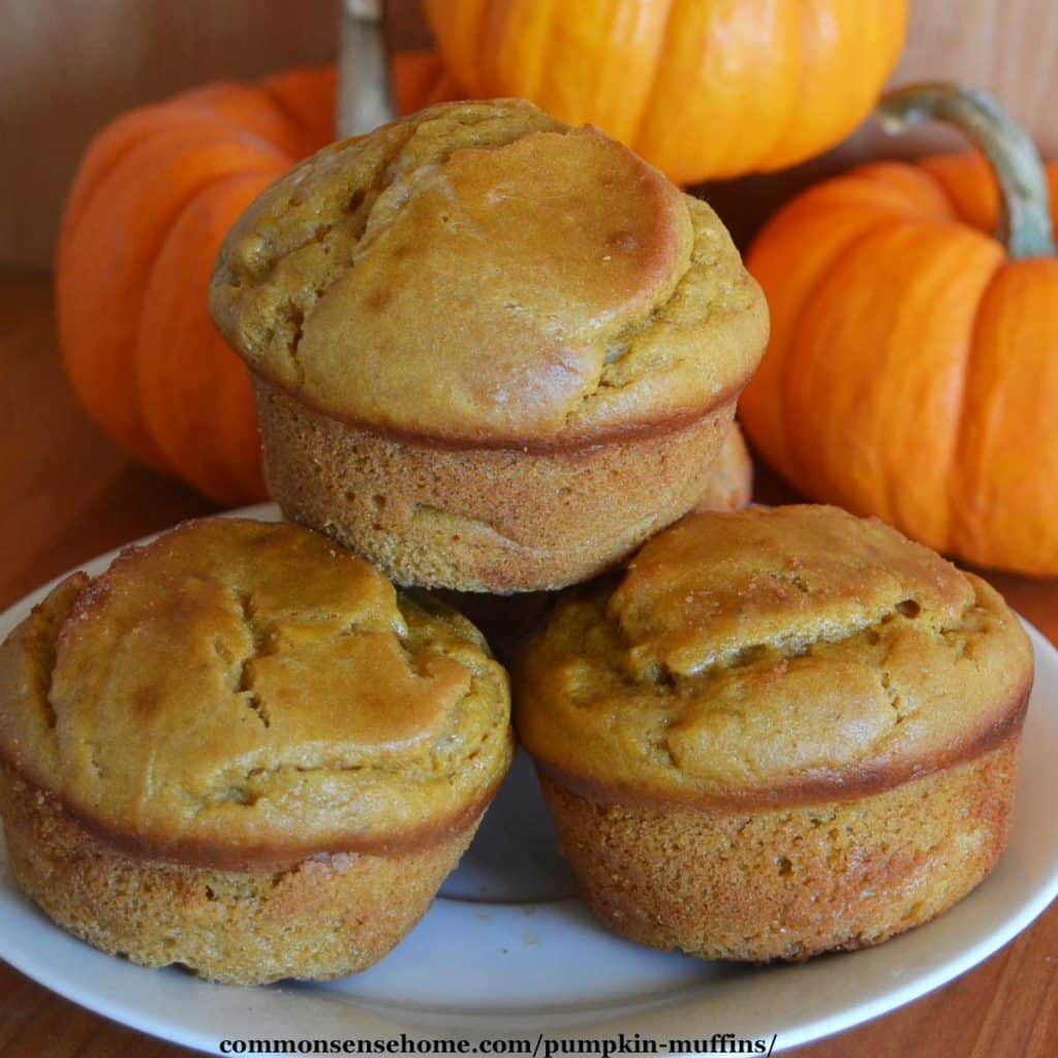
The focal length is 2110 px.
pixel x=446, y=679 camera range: 0.268 metres
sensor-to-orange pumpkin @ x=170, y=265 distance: 0.367 metres
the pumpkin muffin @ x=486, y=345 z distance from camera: 0.263 metres
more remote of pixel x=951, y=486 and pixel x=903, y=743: pixel x=951, y=486
